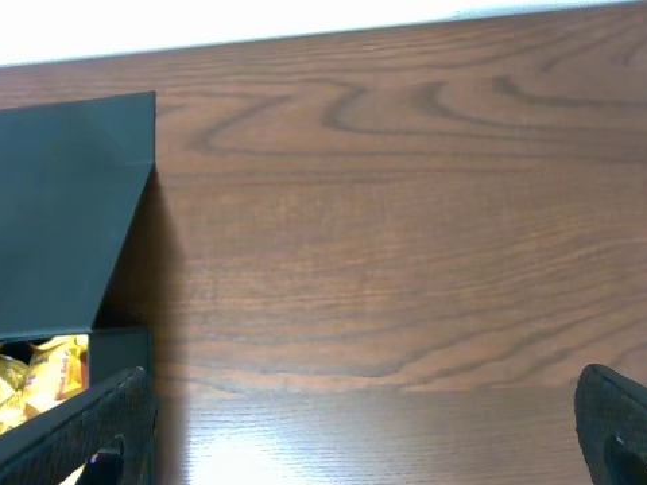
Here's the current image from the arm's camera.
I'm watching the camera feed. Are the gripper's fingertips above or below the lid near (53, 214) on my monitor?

In the image, the gripper's fingertips are below the lid near (53, 214).

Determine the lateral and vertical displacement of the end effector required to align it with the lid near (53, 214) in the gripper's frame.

Move 28.8 centimeters left and 7.6 centimeters down.

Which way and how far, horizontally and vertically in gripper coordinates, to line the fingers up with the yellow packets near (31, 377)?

It's 28.7 centimeters left and 19.5 centimeters down.

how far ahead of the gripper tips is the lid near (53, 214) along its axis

Roughly 30.5 centimeters ahead of the tips.

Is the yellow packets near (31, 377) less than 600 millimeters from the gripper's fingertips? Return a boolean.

true

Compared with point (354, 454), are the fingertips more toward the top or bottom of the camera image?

The fingertips are closer to the top edge than point (354, 454).

